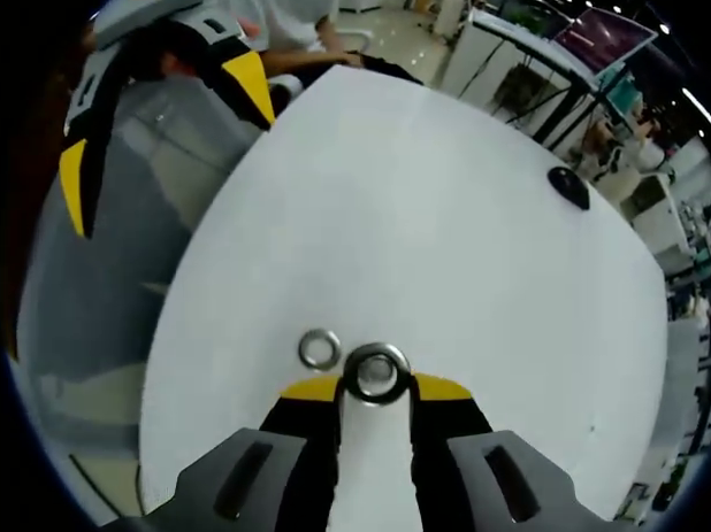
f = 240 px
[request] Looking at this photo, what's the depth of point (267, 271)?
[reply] 21.1 cm
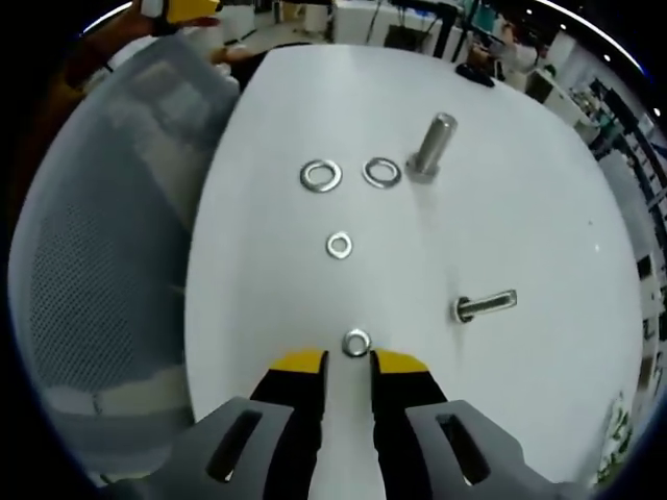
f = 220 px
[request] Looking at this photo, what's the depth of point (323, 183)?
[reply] 17.7 cm
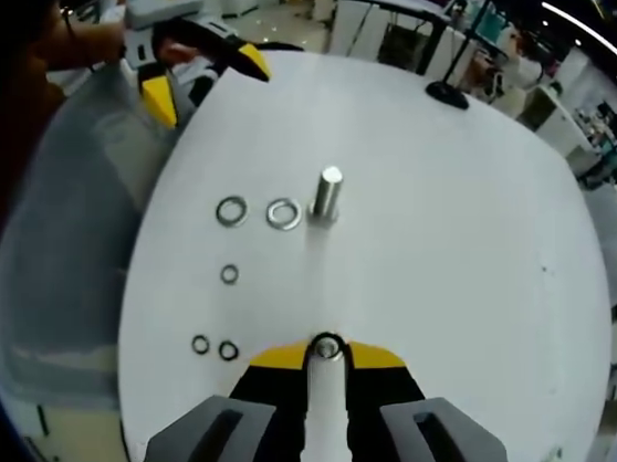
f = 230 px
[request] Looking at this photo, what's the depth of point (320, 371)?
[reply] 17.5 cm
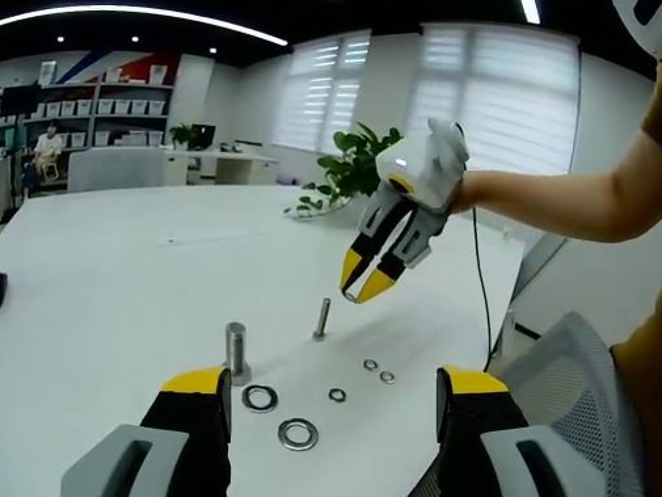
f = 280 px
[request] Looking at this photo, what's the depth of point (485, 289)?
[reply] 64.4 cm
